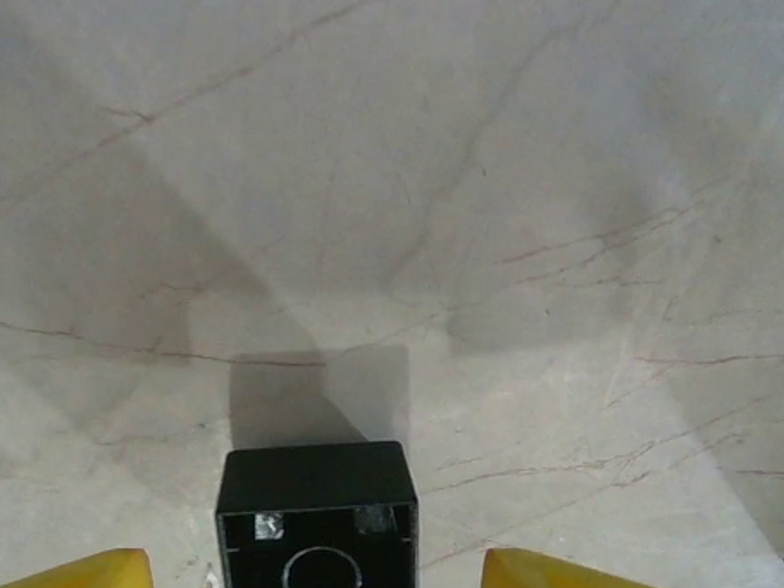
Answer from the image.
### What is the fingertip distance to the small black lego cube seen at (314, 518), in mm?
13

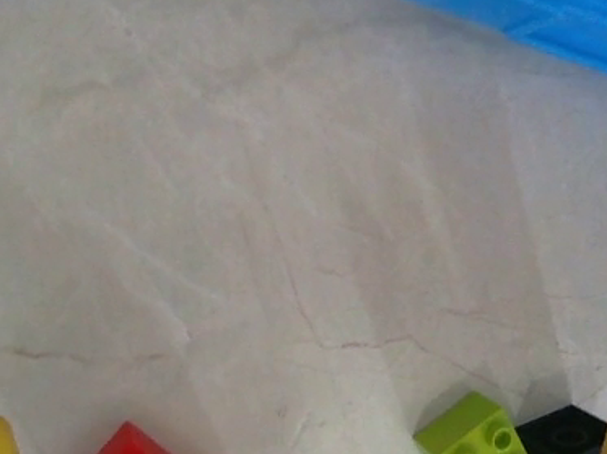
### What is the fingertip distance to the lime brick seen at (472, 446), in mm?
158

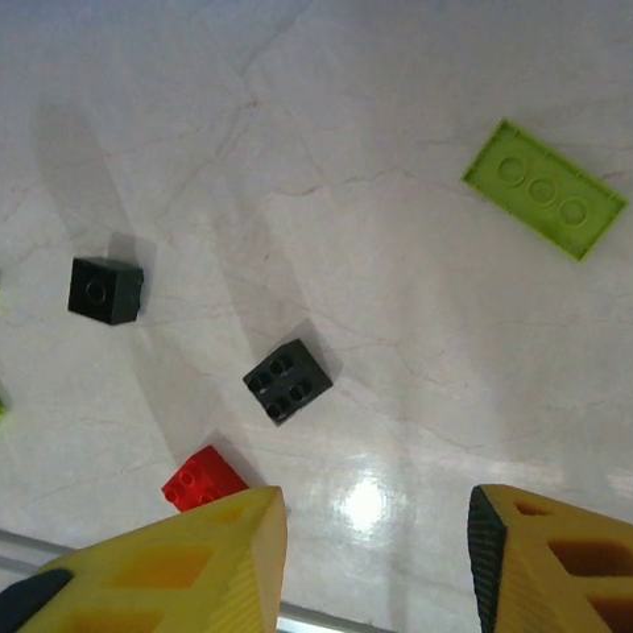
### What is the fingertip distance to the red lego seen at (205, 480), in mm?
220

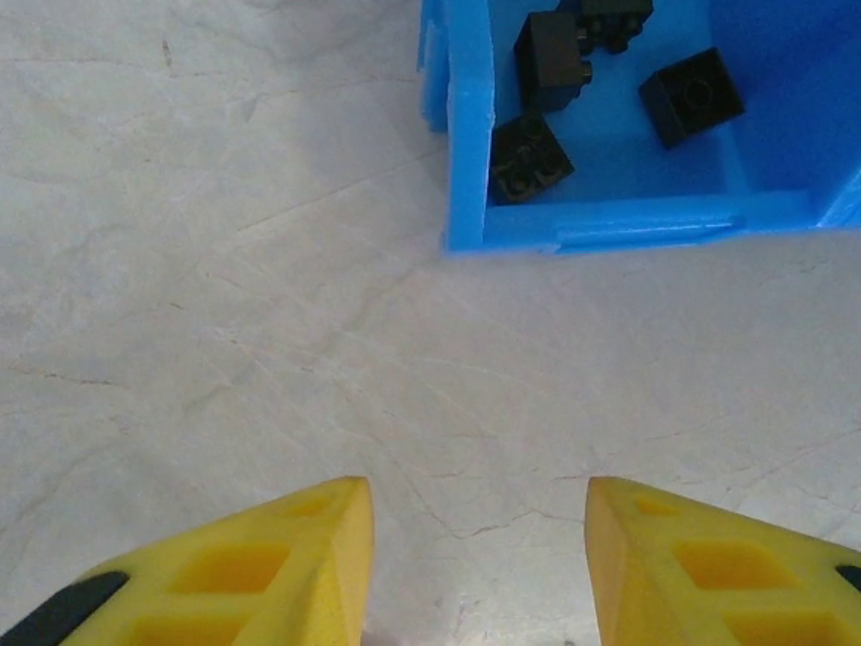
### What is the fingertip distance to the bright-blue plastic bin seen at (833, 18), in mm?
207

